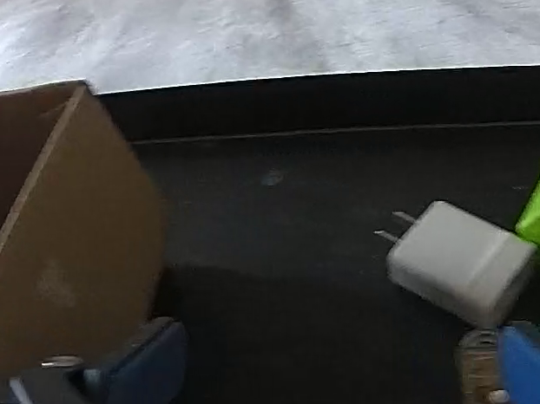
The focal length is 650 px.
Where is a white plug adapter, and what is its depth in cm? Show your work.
Pixel: (455, 262)
Opposite edges: (405, 233), (519, 293)
Size in the image = sqrt((519 - 405)**2 + (293 - 233)**2) = 129 px
Real size ~ 4.7 cm
Depth = focal length * real size / size in the image = 650 * 4.7 / 129 = 23.7 cm
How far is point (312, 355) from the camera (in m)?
0.224
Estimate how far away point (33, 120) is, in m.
0.220
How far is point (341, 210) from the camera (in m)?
0.275
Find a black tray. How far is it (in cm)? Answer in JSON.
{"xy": [320, 395], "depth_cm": 21.2}
